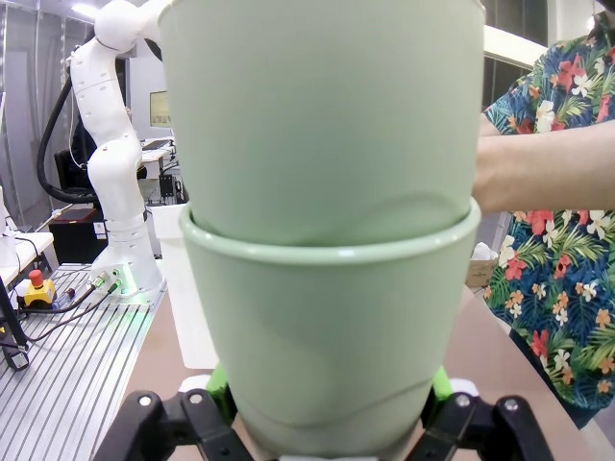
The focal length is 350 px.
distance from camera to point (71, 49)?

3410 millimeters

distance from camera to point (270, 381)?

73 millimeters

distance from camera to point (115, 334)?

688 millimeters

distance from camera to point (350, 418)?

76 millimeters

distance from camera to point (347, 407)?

74 millimeters

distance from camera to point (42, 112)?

3157 millimeters

